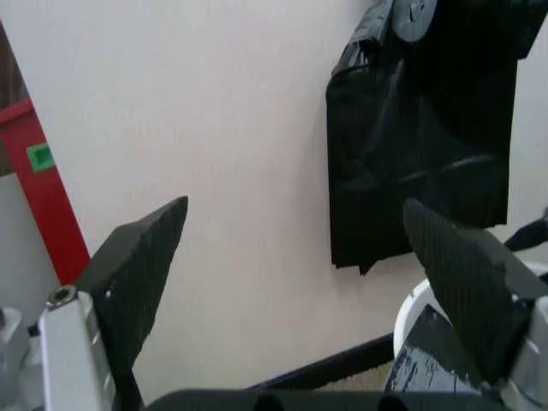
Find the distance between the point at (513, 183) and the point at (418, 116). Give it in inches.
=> 11.8 inches.
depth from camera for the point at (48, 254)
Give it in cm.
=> 61.7 centimeters.
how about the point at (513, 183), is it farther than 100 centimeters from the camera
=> No.
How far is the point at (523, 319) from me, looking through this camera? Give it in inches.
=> 2.8 inches.
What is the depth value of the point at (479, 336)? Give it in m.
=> 0.083 meters.
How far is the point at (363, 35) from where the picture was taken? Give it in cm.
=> 38.7 centimeters.
